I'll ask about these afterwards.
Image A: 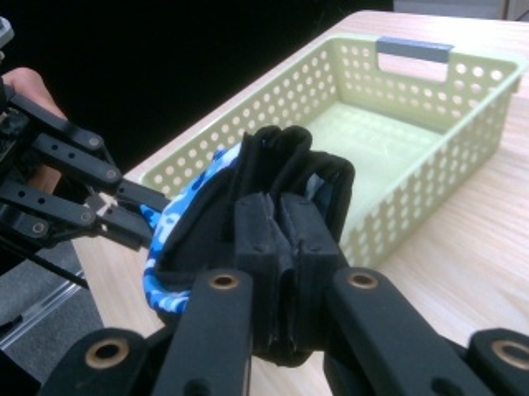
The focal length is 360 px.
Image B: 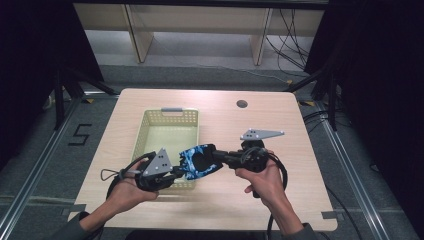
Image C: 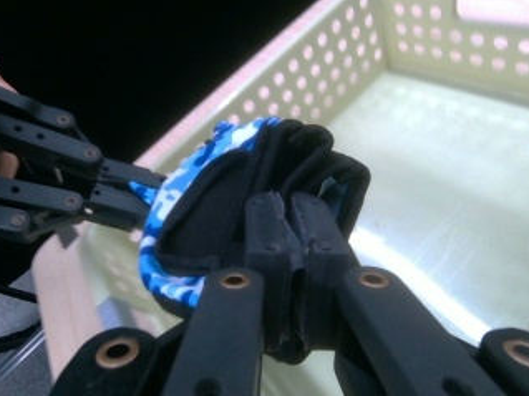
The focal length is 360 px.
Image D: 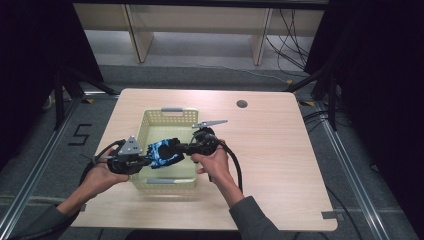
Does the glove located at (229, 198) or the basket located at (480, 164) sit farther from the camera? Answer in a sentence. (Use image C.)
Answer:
Of the glove located at (229, 198) and the basket located at (480, 164), the one farther from the camera is the basket.
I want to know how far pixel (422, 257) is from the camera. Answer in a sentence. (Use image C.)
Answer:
By my estimate, pixel (422, 257) is 21.5 cm from the camera.
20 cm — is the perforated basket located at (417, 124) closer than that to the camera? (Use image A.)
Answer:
no
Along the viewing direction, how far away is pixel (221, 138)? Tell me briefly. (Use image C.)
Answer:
The scene depth at pixel (221, 138) is 16.1 cm.
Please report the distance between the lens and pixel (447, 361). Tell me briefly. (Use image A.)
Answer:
Looking through the camera, pixel (447, 361) is about 5.3 cm away.
